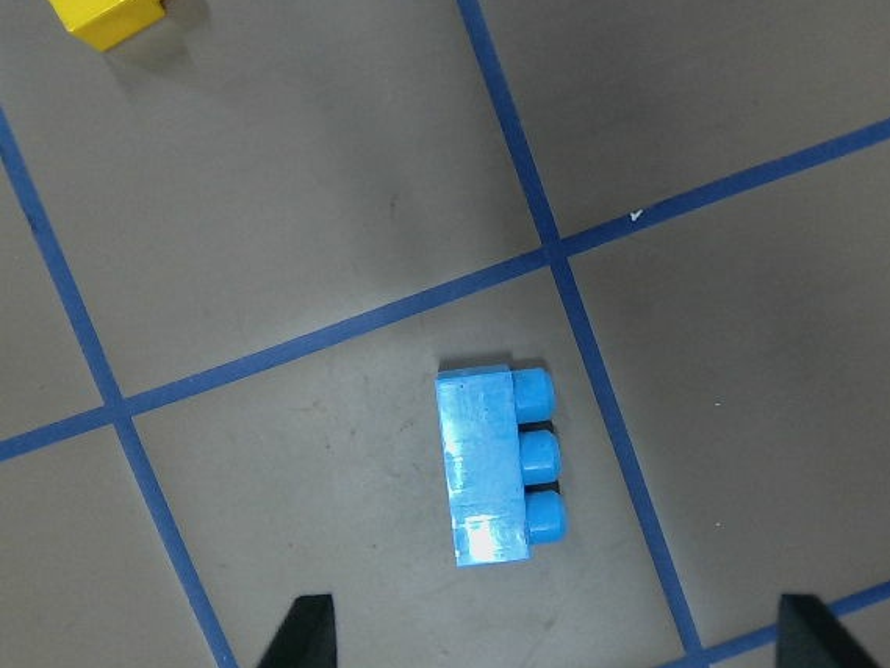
If the robot finishes with the yellow block located at column 102, row 7 and moves on to the blue block located at column 491, row 460, is its sideways motion in the image to the right or left?
A) left
B) right
B)

Seen from the wrist camera, if a straight sideways move brings the gripper against the yellow block located at column 102, row 7, which side of the yellow block located at column 102, row 7, left or right, gets touched?
A) right
B) left
A)

